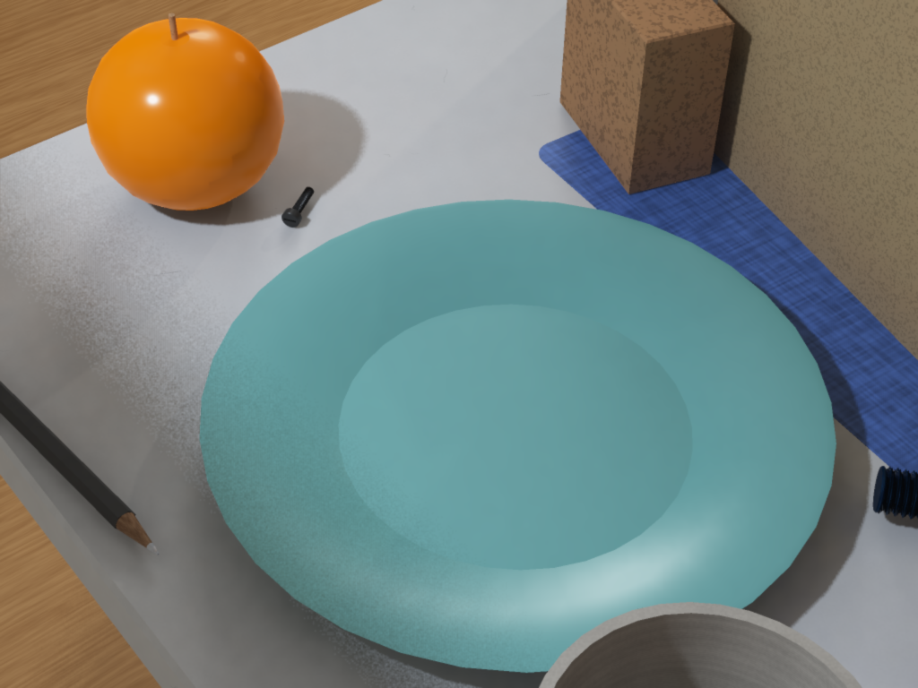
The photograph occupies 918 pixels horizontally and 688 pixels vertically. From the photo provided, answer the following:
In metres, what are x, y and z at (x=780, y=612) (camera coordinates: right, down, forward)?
(0.100, 0.083, 0.456)

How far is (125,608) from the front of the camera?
0.456 meters

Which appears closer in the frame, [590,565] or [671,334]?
[590,565]

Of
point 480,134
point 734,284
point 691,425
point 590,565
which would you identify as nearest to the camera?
point 590,565

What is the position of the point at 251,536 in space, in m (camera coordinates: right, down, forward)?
(-0.064, 0.059, 0.453)

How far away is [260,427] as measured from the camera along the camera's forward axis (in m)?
0.490

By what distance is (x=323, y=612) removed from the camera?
1.422 ft

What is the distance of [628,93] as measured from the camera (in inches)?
22.53

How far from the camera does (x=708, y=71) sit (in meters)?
0.568

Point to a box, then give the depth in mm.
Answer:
[647,84], 561 mm

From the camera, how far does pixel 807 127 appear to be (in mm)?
551

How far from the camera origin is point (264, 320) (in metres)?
0.522

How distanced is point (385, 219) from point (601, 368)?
0.339 ft

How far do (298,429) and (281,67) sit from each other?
8.93 inches

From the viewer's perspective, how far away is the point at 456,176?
606mm

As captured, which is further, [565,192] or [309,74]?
[309,74]

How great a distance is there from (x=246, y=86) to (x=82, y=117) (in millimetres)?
1204

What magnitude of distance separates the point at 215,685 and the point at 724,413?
0.632 ft
